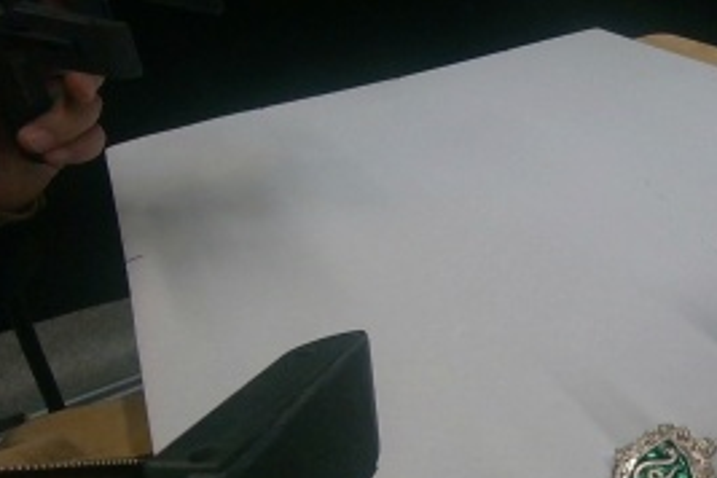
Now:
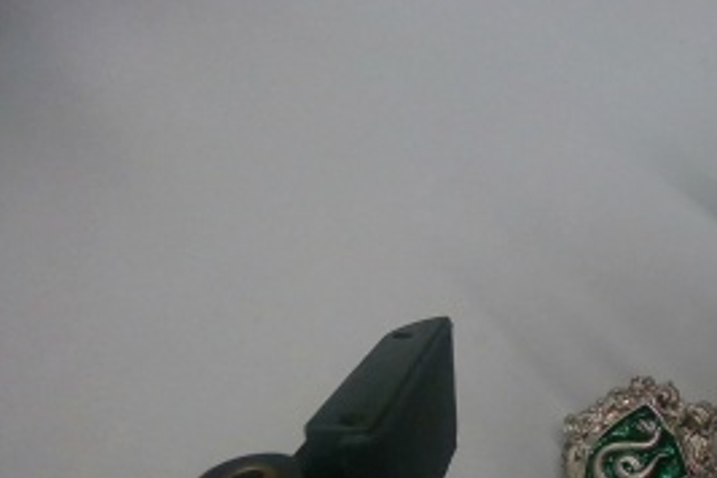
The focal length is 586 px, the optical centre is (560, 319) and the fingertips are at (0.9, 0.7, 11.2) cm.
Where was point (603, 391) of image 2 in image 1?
[640, 434]
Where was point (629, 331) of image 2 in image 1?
[660, 404]
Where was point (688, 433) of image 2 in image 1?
[696, 455]
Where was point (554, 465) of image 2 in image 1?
out of view
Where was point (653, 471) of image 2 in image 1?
out of view
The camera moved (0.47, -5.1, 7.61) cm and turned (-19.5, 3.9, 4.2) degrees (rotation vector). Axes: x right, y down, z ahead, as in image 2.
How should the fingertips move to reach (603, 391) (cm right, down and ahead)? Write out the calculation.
Same point in image 1: (640, 434)
Lens distortion: small
With the camera's turn undone = (640, 434) rotated by (19.5, -3.9, -4.2) degrees = (600, 228)
Disparity in y = 228 - 391 = -163 px
Pixels from centre = 228 - 319 = -91 px
Depth = (focal length · move down - pixels from centre · move ahead) / disparity = (586 · (-5.1) - (-91) · 7.61) / (-163) = (-2988.6 - (-692.51)) / (-163) = -2296.09 / (-163) = 14.1 cm
Right of the camera = (x - centre x) · depth / focal length = (603 - 560) · 14.1 / 586 = 1.0 cm
Down from the camera = (y - centre y) · depth / focal length = (391 - 319) · 14.1 / 586 = 1.7 cm
From the fingertips = (right, down, depth) - fingertips = (1.0, 1.7, 14.1) - (0.9, 0.7, 11.2) = (0.1, 1.0, 2.9) cm
Would closing now pinch that exact spot? no
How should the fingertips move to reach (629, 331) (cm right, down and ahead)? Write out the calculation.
Same point in image 1: (660, 404)
Lens distortion: small
With the camera's turn undone = (660, 404) rotated by (19.5, -3.9, -4.2) degrees = (618, 197)
Disparity in y = 197 - 331 = -134 px
Pixels from centre = 197 - 319 = -122 px
Depth = (focal length · move down - pixels from centre · move ahead) / disparity = (586 · (-5.1) - (-122) · 7.61) / (-134) = (-2988.6 - (-928.42)) / (-134) = -2060.18 / (-134) = 15.4 cm
Right of the camera = (x - centre x) · depth / focal length = (629 - 560) · 15.4 / 586 = 1.8 cm
Down from the camera = (y - centre y) · depth / focal length = (331 - 319) · 15.4 / 586 = 0.3 cm
From the fingertips = (right, down, depth) - fingertips = (1.8, 0.3, 15.4) - (0.9, 0.7, 11.2) = (0.9, -0.4, 4.2) cm
Would closing now pinch that exact spot? no
